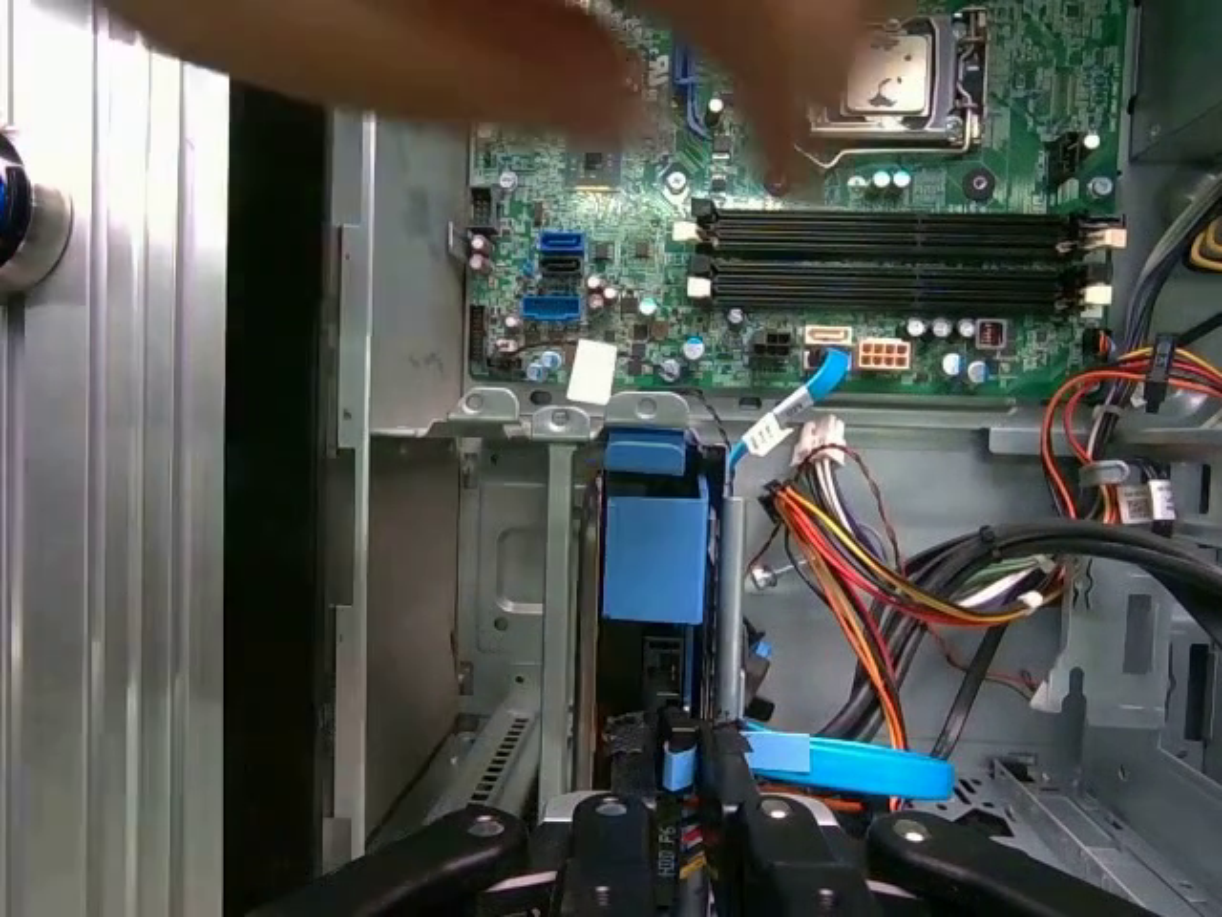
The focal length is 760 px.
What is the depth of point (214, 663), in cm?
33.9
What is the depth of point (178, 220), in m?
0.334
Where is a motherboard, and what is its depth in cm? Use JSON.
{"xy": [940, 247], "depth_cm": 28.6}
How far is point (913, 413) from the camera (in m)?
0.303
